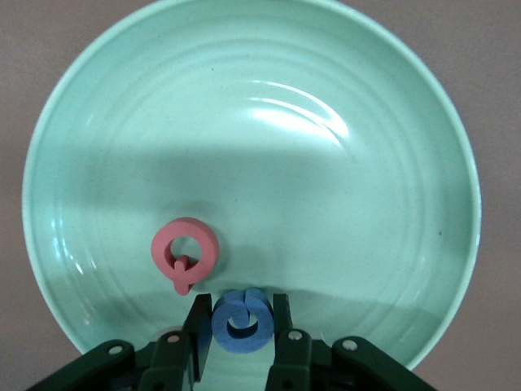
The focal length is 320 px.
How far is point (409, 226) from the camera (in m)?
0.149
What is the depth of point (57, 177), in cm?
14.3
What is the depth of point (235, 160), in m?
0.152
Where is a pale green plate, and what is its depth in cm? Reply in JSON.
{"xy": [367, 204], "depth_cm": 15.2}
